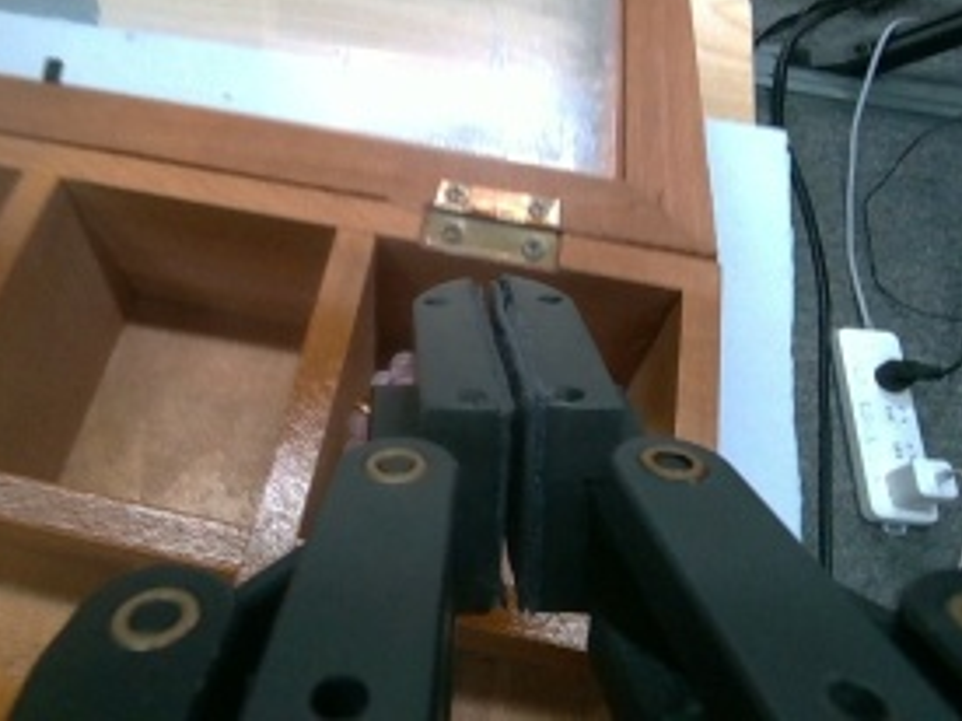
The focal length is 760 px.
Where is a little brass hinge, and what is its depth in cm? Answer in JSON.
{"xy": [487, 222], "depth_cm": 14.6}
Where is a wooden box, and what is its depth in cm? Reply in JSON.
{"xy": [47, 292], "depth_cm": 15.0}
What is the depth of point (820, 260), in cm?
95.6
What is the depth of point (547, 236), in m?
0.145
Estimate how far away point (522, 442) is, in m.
0.078
